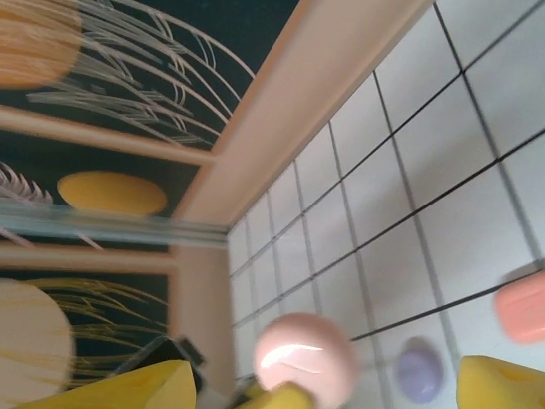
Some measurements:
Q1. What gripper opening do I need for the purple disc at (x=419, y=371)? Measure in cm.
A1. 4.4 cm

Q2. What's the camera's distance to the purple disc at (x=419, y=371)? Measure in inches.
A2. 14.0 in

